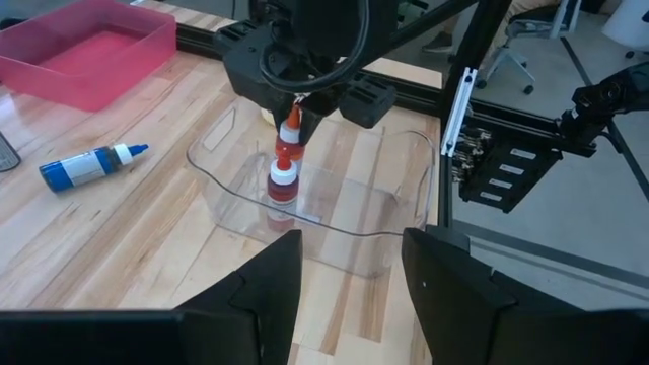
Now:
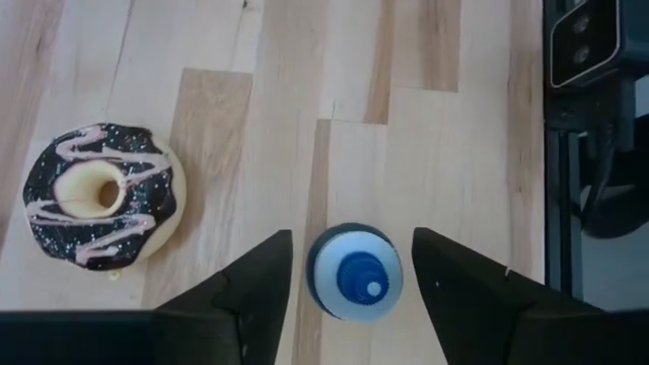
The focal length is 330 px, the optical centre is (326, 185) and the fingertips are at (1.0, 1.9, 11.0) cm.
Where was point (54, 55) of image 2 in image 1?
[147, 266]
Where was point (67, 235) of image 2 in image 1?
out of view
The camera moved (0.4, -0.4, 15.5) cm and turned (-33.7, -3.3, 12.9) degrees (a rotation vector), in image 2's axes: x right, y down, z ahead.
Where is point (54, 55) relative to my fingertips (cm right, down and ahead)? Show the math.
In image 1: (147, 266)
Lens distortion: small
With the camera's turn undone = (147, 266) rotated by (33.7, 3.3, -12.9) degrees = (171, 104)
Parallax in x = 171 - 54 = 117 px
Pixels from centre = 171 - 326 = -155 px
Depth = (focal length · move right - pixels from centre · move ahead) / parallax = (330 · 0.4 - (-155) · 15.5) / 117 = (132 - (-2402.5)) / 117 = 2534.5 / 117 = 21.7 cm
Right of the camera ≈ -18.2 cm
Down from the camera ≈ -8.7 cm
From the fingertips = (right, down, depth) - fingertips = (-18.2, -8.7, 21.7) - (1.0, 1.9, 11.0) = (-19.2, -10.6, 10.7) cm
Between the fingers? no
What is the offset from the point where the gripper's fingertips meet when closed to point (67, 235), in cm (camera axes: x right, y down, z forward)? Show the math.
In image 1: out of view, so can't triangulate
Depth ≈ 16.5 cm
Right of the camera ≈ -13.2 cm
Down from the camera ≈ 2.5 cm
From the fingertips = (right, down, depth) - fingertips = (-13.2, 2.5, 16.5) - (1.0, 1.9, 11.0) = (-14.2, 0.6, 5.5) cm
Between the fingers? no
